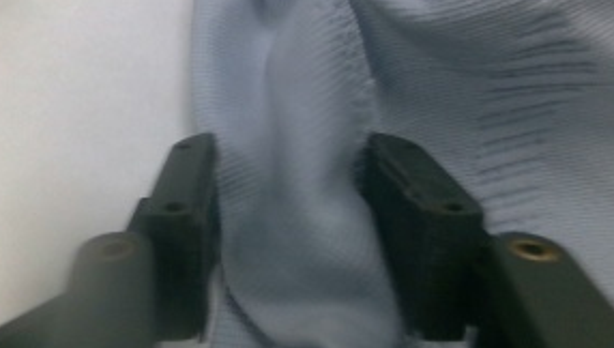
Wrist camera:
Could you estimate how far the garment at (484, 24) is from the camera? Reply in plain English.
The depth of the garment at (484, 24) is 9.5 centimeters.

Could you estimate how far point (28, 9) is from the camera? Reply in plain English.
The depth of point (28, 9) is 12.6 centimeters.

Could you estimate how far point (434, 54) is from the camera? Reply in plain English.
The depth of point (434, 54) is 10.0 centimeters.

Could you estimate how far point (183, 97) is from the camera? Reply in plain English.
The depth of point (183, 97) is 11.8 centimeters.

